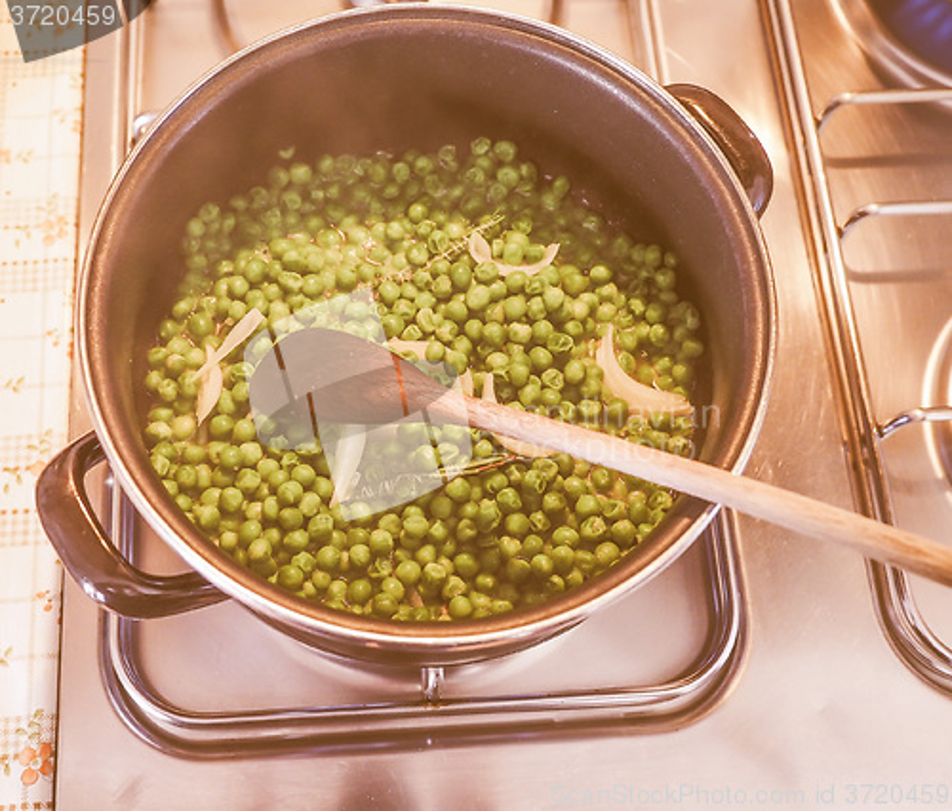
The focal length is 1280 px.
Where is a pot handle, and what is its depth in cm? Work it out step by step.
Pixel: (101, 549)
Edge pixels: (42, 473), (168, 615)
Size in the image = √((168 − 42)² + (615 − 473)²) = 190 px
Physical size ≈ 6.3 cm
Distance from the camera = focal length × physical size / size in the image = 1280 × 6.3 / 190 = 42.4 cm
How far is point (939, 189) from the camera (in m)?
0.584
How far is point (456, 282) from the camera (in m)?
0.535
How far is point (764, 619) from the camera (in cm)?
51.0
